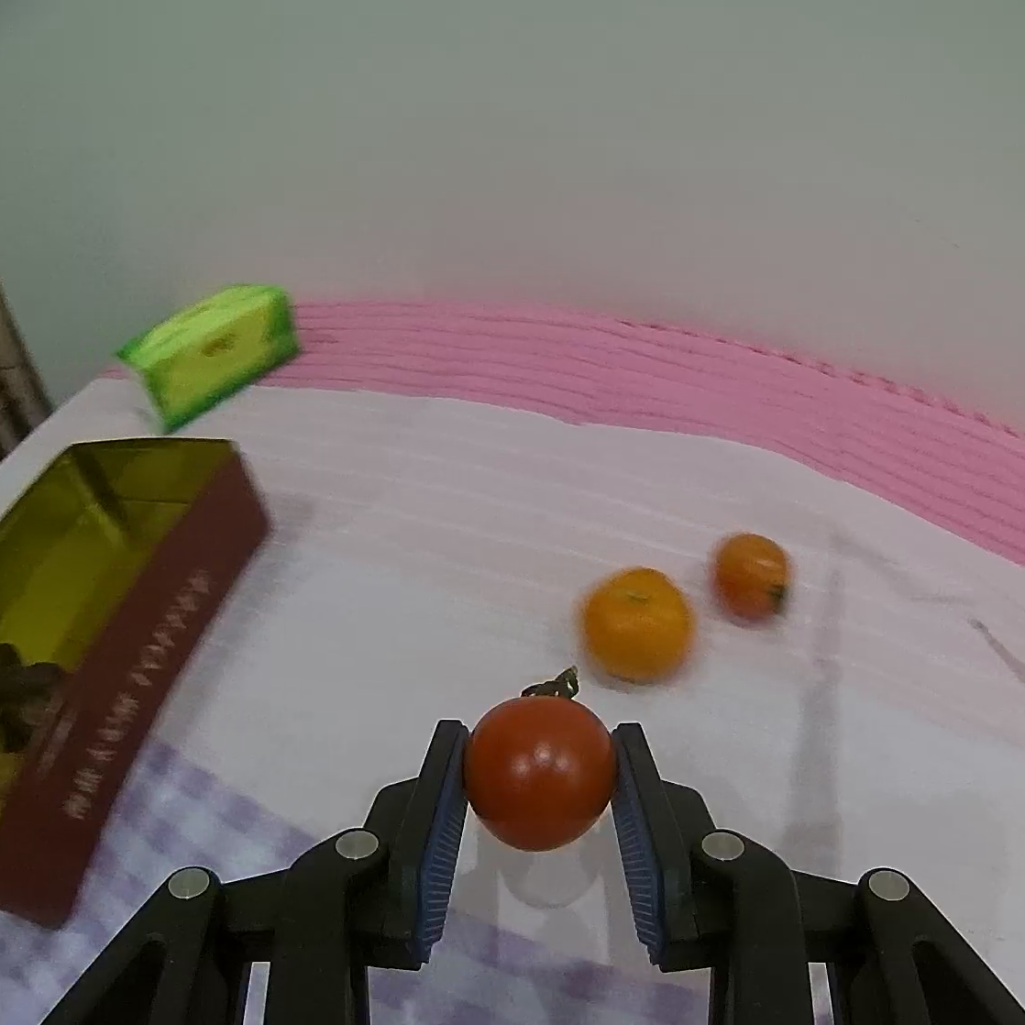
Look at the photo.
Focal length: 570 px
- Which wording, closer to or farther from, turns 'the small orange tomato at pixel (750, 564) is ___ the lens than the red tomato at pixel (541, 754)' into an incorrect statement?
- closer to
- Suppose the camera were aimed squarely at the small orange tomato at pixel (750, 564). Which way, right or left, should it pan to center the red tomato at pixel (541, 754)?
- left
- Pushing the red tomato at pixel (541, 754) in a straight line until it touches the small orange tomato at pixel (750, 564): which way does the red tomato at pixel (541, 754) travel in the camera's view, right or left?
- right
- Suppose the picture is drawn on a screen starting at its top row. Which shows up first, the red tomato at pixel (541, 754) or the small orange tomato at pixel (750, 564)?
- the small orange tomato
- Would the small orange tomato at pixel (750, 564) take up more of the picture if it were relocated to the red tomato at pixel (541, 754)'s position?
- yes
